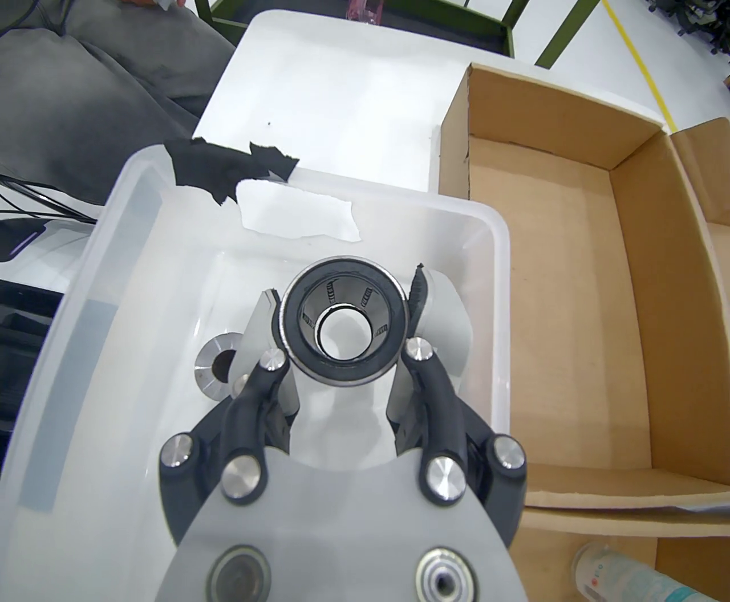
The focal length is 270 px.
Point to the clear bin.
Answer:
[495, 228]

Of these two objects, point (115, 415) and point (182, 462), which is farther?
point (115, 415)

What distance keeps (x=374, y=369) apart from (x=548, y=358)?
0.20m

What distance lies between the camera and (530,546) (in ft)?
0.58

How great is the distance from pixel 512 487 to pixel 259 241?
0.20m

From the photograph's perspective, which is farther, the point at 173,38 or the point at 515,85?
the point at 173,38

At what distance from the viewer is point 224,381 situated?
5.97 inches

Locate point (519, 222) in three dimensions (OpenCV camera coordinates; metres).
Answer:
(0.160, -0.067, 0.258)

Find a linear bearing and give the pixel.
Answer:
(365, 307)

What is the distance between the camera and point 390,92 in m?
0.30

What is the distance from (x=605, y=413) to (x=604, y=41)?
2.78 m

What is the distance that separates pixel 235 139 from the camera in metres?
0.26

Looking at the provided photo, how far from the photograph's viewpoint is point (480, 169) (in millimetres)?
273

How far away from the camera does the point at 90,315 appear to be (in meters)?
0.12

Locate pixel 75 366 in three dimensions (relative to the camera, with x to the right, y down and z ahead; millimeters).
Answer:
(-123, 33, 113)

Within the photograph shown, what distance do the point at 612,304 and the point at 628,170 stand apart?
156 mm

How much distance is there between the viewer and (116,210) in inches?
4.87

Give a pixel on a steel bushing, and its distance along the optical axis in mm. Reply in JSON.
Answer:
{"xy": [215, 370], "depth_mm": 153}

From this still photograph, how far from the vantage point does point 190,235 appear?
0.670 feet

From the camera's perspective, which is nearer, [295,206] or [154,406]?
[295,206]
